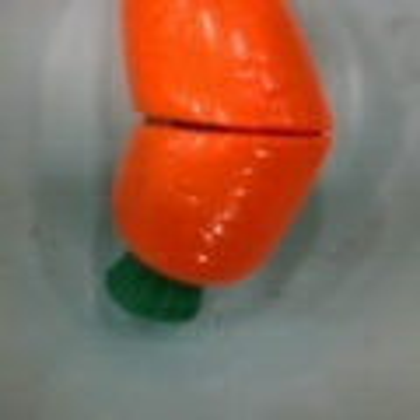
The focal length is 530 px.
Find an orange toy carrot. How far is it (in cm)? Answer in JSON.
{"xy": [232, 141], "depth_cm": 8.3}
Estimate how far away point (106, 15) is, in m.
0.115
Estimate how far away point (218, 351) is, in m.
0.119
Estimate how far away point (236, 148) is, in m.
0.083
